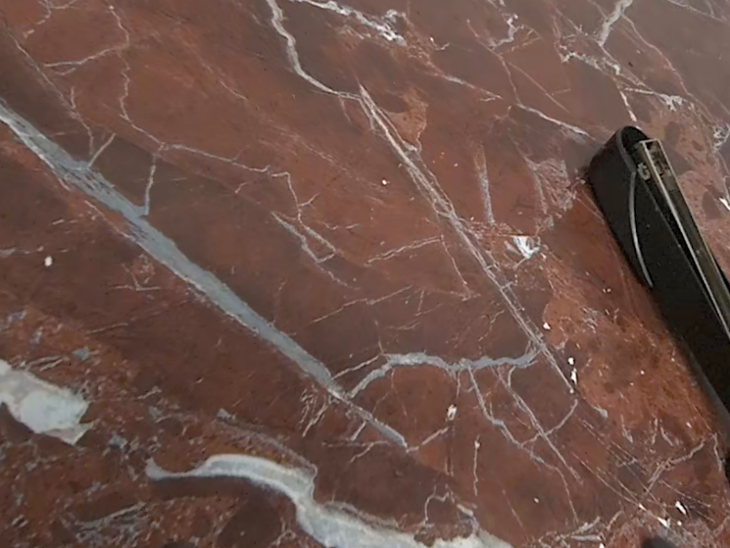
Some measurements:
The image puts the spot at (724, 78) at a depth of 40.4 centimetres.
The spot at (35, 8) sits 22.2 centimetres from the camera.
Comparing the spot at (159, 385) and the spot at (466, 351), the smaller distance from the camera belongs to the spot at (159, 385).
